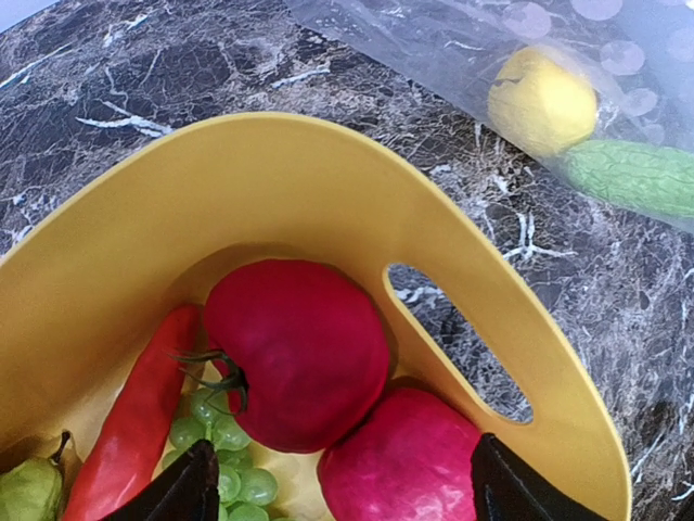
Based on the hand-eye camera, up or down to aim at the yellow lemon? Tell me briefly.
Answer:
It's up.
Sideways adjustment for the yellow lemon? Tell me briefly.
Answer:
118 millimetres to the right.
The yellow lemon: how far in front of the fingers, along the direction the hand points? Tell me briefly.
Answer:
Approximately 142 millimetres.
